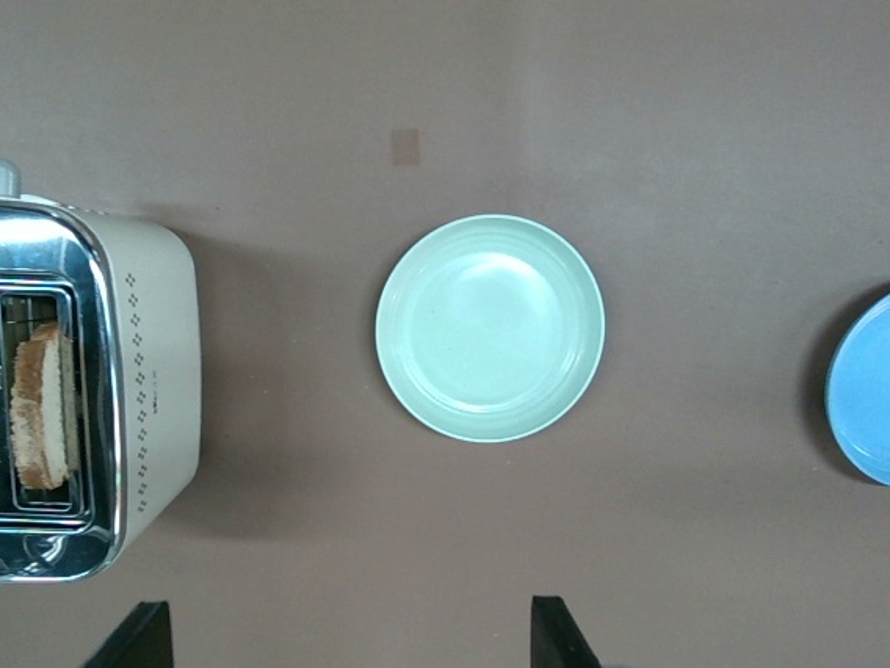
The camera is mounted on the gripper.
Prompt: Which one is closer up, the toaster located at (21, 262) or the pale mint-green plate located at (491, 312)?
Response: toaster

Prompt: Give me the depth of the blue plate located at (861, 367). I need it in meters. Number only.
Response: 0.548

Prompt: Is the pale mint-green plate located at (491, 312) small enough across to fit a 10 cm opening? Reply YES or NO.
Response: NO.

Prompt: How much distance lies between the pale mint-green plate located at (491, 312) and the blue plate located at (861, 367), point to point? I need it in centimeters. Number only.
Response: 34.2

